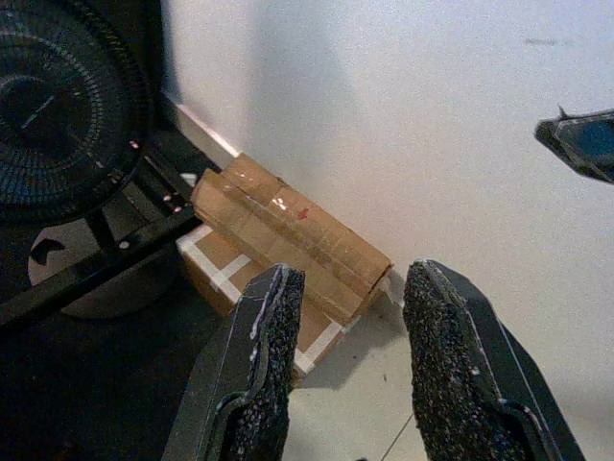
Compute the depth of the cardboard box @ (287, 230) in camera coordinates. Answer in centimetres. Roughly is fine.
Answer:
73 centimetres.
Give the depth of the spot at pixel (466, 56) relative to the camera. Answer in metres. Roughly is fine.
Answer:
0.48 metres.
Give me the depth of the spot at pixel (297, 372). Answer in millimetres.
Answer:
695 millimetres.
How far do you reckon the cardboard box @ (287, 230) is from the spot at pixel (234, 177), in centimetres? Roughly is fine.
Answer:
15 centimetres.
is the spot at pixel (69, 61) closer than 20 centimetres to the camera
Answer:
No.
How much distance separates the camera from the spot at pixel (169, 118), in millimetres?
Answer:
956 millimetres.
